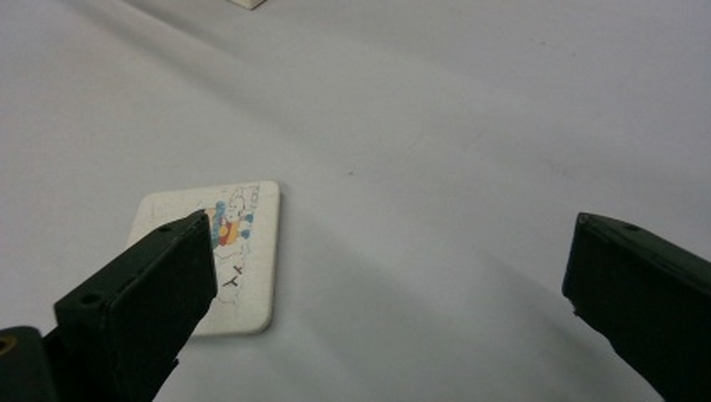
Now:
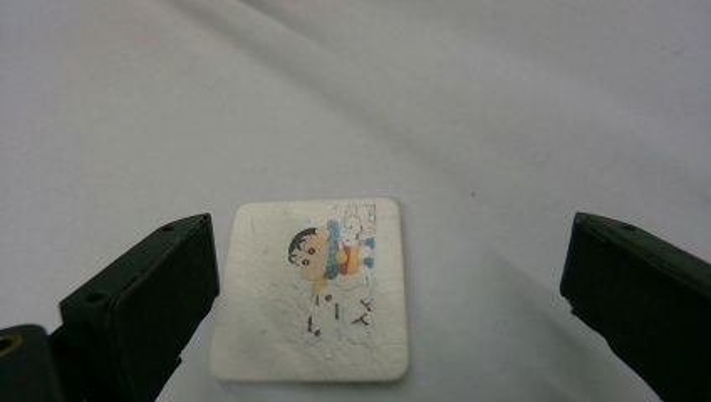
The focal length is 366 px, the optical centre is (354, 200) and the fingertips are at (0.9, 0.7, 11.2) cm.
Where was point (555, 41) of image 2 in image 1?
[439, 39]
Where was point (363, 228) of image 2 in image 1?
[245, 206]
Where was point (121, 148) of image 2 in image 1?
[54, 157]
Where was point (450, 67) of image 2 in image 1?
[344, 68]
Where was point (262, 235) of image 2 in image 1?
[159, 218]
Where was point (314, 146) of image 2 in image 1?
[217, 143]
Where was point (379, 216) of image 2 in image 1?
[261, 196]
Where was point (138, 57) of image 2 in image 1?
[78, 79]
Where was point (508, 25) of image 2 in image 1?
[400, 29]
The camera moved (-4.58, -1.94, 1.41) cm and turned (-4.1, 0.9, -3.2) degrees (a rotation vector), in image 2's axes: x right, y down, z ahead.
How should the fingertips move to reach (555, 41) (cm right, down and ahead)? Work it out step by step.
Match in image 1: (439, 39)
Lens distortion: small
Corrected for the turn = (439, 39) rotated by (4.1, -0.9, 3.2) degrees = (446, 12)
Disparity in x = 446 − 555 = -109 px
Pixels from centre = 446 − 354 = 92 px
Depth = (focal length × move right − pixels from centre × move ahead) / disparity = (366 × (-4.58) − 92 × 1.41) / (-109) = (-1676.28 − 129.72) / (-109) = -1806 / (-109) = 16.6 cm
Right of the camera = (x − centre x) × depth / focal length = (555 − 354) × 16.6 / 366 = 9.1 cm
Down from the camera = (y − centre y) × depth / focal length = (41 − 200) × 16.6 / 366 = -7.2 cm
From the fingertips = (right, down, depth) − fingertips = (9.1, -7.2, 16.6) − (0.9, 0.7, 11.2) = (8.2, -7.9, 5.4) cm
Between the fingers? no
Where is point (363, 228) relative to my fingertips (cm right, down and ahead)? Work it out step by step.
Match in image 1: (245, 206)
Lens distortion: small
Corrected for the turn = (245, 206) rotated by (4.1, -0.9, 3.2) degrees = (239, 173)
Disparity in x = 239 − 363 = -124 px
Pixels from centre = 239 − 354 = -115 px
Depth = (focal length × move right − pixels from centre × move ahead) / disparity = (366 × (-4.58) − (-115) × 1.41) / (-124) = (-1676.28 − (-162.15)) / (-124) = -1514.13 / (-124) = 12.2 cm
Right of the camera = (x − centre x) × depth / focal length = (363 − 354) × 12.2 / 366 = 0.3 cm
Down from the camera = (y − centre y) × depth / focal length = (228 − 200) × 12.2 / 366 = 0.9 cm
From the fingertips = (right, down, depth) − fingertips = (0.3, 0.9, 12.2) − (0.9, 0.7, 11.2) = (-0.6, 0.2, 1.0) cm
Between the fingers? maybe
